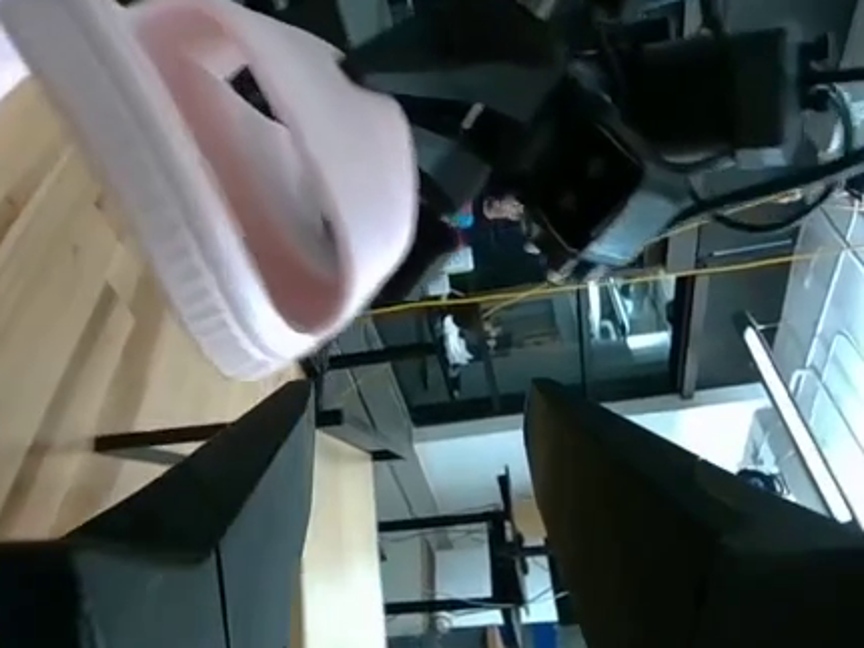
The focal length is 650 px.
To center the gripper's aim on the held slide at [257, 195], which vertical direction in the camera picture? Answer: up
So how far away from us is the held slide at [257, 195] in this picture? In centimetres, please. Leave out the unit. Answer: 19.0
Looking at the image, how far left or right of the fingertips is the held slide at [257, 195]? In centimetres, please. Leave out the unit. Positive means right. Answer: -4.3
